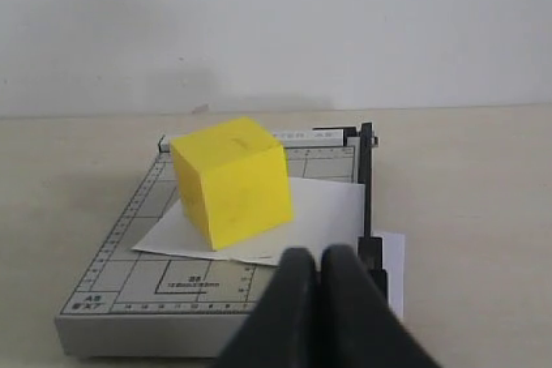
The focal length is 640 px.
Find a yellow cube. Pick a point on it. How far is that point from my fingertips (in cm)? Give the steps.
Where the fingertips would meet: at (317, 291), depth ~ 12.0 cm
Yellow cube: at (231, 166), depth ~ 41.9 cm
Forward = object depth - fingertip depth = 41.9 - 12.0 = 29.9 cm
Right of the fingertips ~ -5.7 cm
Down from the fingertips ~ -0.2 cm
Total distance = sqrt(forward**2 + right**2 + down**2) = sqrt(29.9**2 + (-5.7)**2 + (-0.2)**2) = 30.4 cm
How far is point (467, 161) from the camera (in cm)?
59.4
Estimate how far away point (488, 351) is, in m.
0.387
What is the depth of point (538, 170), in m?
0.569
